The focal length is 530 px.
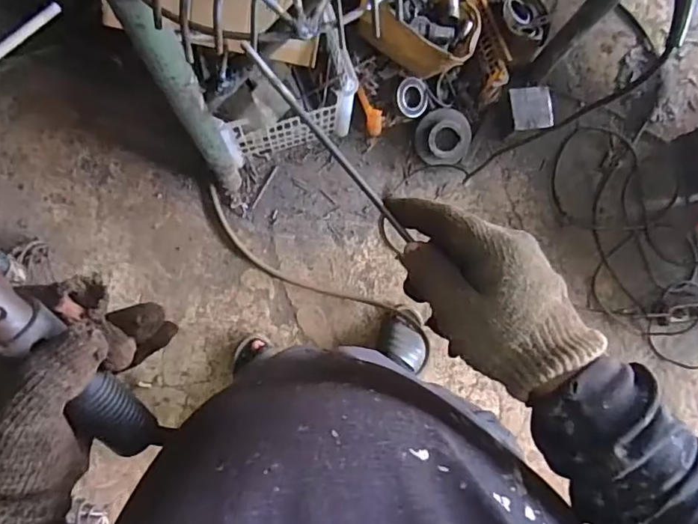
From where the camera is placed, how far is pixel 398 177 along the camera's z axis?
1295 millimetres

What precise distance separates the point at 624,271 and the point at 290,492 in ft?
4.259

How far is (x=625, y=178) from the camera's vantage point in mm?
1313

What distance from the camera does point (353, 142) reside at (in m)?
1.274

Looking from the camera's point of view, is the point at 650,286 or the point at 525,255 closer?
the point at 525,255

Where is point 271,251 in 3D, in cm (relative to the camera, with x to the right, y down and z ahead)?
(-18.0, -2.4, 126.3)

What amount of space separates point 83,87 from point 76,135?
108 millimetres

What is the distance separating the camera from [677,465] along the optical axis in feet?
0.928

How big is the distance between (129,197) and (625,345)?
4.123ft

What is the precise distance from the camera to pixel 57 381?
0.910ft

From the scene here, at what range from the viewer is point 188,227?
4.128 ft

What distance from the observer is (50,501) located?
12.30 inches

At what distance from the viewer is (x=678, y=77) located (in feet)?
4.397

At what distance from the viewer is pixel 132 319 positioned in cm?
34.0

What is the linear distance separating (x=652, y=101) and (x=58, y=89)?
1424mm

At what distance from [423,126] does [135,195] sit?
2.239 feet

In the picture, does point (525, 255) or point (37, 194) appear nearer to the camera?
point (525, 255)

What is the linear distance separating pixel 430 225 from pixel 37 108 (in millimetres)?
1228

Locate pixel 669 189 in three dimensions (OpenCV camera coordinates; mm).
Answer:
(844, -190, 1358)

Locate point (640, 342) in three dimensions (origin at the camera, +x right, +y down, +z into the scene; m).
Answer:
(0.735, 0.202, 1.305)
